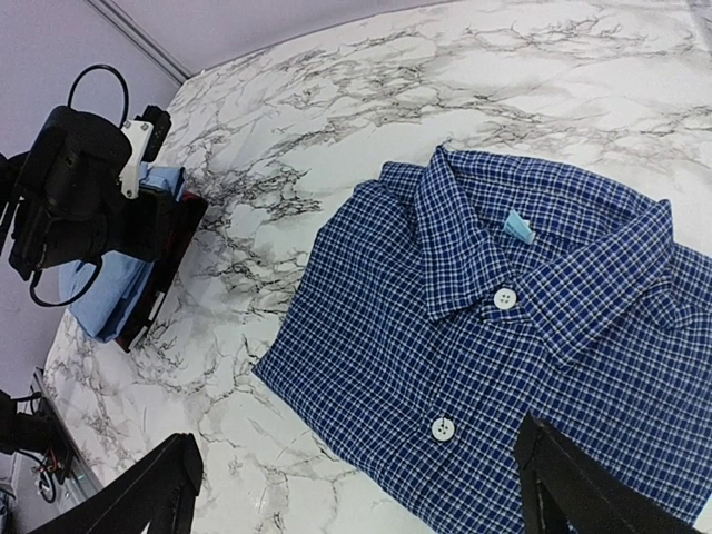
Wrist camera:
between the navy shirt near x=367, y=312 and the point at x=504, y=404 which is further from camera
Answer: navy shirt near x=367, y=312
Next, the distance between the point at x=438, y=52 and the navy shirt near x=367, y=312. [cm]
Answer: 30
How far off is the point at x=101, y=389 from whoever took this picture (cm)?
Answer: 42
